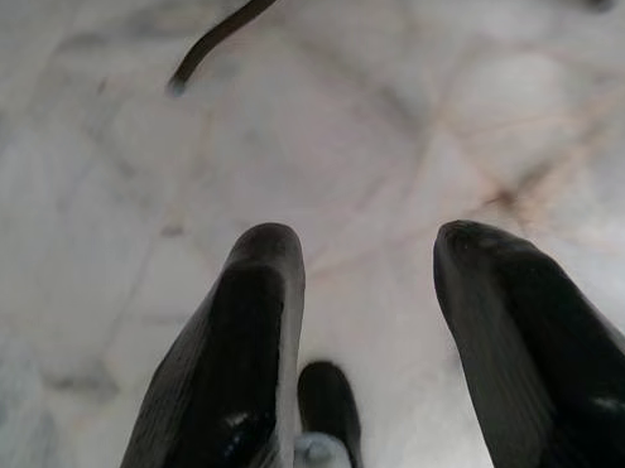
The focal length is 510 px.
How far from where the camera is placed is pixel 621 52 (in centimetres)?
76.2

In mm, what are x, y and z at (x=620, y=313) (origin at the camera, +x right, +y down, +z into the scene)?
(389, 100, 640)

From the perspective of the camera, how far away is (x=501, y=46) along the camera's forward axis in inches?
30.17

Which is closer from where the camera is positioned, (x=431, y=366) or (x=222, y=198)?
(x=431, y=366)

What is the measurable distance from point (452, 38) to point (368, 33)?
0.437 feet

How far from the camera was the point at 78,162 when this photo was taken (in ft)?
2.721

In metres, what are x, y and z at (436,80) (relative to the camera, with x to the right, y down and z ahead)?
(0.187, -0.232, 0.760)

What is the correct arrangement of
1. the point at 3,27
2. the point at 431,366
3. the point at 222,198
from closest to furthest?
the point at 431,366 < the point at 222,198 < the point at 3,27

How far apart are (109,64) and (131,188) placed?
22.3cm

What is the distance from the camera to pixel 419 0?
806 mm

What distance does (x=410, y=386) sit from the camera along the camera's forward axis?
2.150 ft

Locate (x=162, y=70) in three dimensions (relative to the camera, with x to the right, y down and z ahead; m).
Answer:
(-0.248, -0.271, 0.832)

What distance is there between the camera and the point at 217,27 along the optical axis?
72.2 centimetres

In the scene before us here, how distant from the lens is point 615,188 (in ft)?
2.205

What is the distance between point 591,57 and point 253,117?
0.527 m

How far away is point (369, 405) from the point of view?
0.659 m

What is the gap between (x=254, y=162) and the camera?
777mm

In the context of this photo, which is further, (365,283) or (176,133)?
(176,133)

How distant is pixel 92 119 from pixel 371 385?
0.609m

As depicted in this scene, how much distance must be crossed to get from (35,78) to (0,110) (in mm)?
81

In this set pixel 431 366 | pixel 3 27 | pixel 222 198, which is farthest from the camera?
pixel 3 27

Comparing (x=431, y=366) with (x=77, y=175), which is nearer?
(x=431, y=366)

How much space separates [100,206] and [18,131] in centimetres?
20.9
